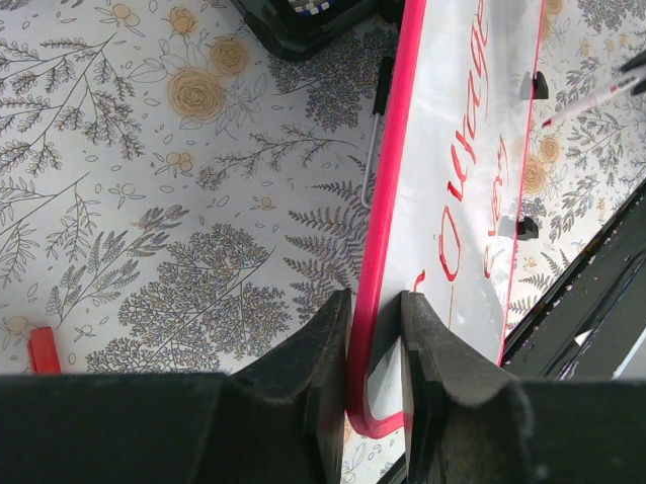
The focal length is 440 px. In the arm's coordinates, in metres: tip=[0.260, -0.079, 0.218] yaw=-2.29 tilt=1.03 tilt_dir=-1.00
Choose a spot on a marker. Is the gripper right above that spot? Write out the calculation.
Marker: at (633, 76)
Where the gripper would land: (380, 302)
Error right in the picture ≈ 0.184 m
Error up in the picture ≈ 0.136 m
Picture right, in the arm's axes = (cos(yaw), sin(yaw)) = (cos(-2.29), sin(-2.29)) = (-0.659, -0.752)
Picture up, in the arm's axes = (-sin(yaw), cos(yaw)) = (0.752, -0.659)
Move = error right × picture right + error up × picture up = 0.184 × (-0.659, -0.752) + 0.136 × (0.752, -0.659) = (-0.019, -0.228) m
New position = tip + move = (0.260, -0.079) + (-0.019, -0.228) = (0.241, -0.307) m
Length of the move = √((-0.019)² + (-0.228)²) = 0.229 m
Lined up (within 0.02 m)? 0.229 ≥ 0.02, so no
